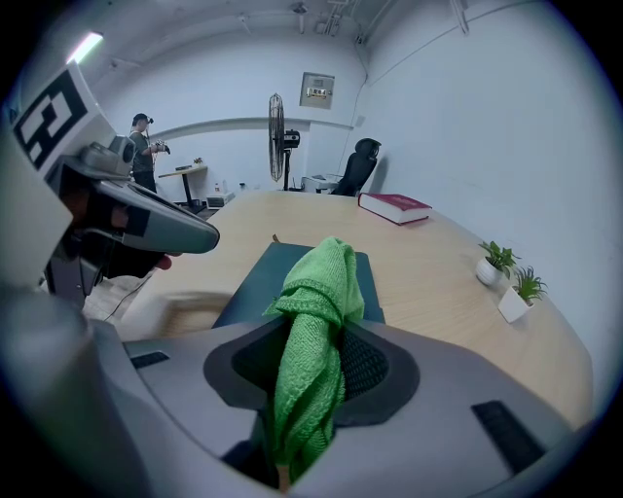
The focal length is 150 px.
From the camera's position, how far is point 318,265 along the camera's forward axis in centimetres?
9.7

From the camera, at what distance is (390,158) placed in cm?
122.7

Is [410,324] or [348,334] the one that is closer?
[348,334]

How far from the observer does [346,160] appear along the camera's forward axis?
2.045 m

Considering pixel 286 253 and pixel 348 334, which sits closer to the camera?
pixel 348 334

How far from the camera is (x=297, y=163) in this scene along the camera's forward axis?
220.8 centimetres

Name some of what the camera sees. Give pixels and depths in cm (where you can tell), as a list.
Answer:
- notebook (248, 292): 13.8 cm
- red book (394, 205): 39.3 cm
- cloth (316, 321): 7.3 cm
- person (144, 146)

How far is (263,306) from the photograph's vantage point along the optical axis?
0.412 feet

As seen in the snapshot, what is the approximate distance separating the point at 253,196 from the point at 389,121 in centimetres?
163.3

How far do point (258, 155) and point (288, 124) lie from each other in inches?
26.71

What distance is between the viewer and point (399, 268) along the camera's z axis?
22.2 cm

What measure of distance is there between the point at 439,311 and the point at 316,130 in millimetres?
2523

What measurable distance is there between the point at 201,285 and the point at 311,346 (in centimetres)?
16.5

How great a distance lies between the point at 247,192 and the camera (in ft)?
1.760

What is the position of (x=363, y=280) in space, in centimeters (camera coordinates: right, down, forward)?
(5.7, 4.2, 16.3)

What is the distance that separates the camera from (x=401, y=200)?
49.4 cm

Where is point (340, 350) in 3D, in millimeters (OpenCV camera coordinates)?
(16, 66, 79)

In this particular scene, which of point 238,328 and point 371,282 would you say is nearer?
point 238,328
